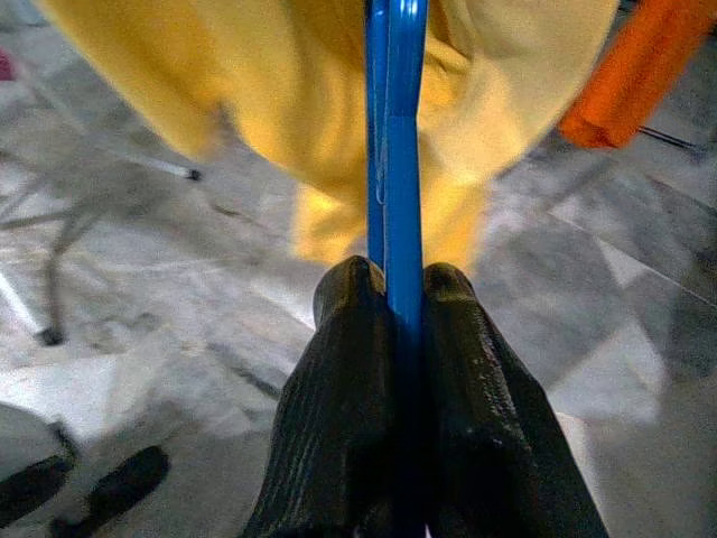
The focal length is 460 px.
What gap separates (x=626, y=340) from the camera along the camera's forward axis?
87.5 centimetres

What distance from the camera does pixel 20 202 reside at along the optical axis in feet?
3.41

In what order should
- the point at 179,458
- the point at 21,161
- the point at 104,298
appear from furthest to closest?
the point at 21,161 > the point at 104,298 > the point at 179,458

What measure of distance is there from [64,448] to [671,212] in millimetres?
1195

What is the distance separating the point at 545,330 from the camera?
886 millimetres

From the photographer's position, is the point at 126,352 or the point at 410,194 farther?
the point at 126,352

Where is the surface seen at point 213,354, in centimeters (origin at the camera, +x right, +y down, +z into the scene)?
(-27.5, 16.7, 85.2)

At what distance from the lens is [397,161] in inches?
3.58

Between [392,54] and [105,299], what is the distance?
3.201ft

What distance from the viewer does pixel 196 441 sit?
773 mm

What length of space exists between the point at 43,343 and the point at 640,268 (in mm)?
1202

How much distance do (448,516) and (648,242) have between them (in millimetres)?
1112

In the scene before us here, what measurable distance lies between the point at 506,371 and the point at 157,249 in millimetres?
1016

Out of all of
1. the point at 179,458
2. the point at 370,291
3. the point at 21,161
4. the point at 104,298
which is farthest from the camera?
the point at 21,161

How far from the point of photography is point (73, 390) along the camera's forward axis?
2.669 ft

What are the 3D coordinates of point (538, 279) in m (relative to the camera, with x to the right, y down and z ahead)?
(0.371, 0.029, 0.942)

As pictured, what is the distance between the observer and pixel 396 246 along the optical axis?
0.271 ft

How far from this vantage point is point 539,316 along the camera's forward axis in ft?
2.95

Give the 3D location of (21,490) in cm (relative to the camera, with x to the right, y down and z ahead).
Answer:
(-30.1, 20.0, 40.5)

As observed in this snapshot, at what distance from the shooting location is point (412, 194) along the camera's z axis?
0.289 ft

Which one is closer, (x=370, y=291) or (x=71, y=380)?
(x=370, y=291)

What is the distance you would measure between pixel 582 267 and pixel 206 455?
32.11 inches
